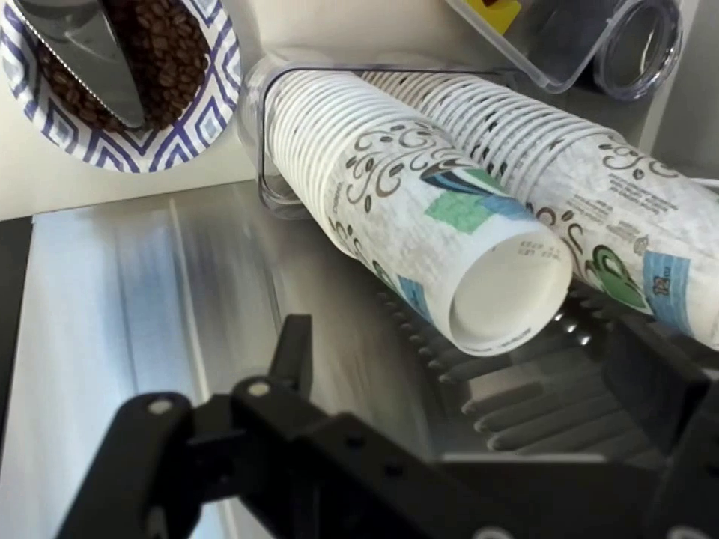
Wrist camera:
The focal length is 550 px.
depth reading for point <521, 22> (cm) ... 45.6
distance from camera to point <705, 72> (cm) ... 47.6
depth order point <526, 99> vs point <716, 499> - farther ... point <526, 99>
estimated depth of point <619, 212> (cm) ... 27.7
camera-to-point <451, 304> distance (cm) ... 22.3
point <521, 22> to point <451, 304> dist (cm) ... 33.3
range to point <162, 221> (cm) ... 42.1
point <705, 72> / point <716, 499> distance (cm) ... 51.0
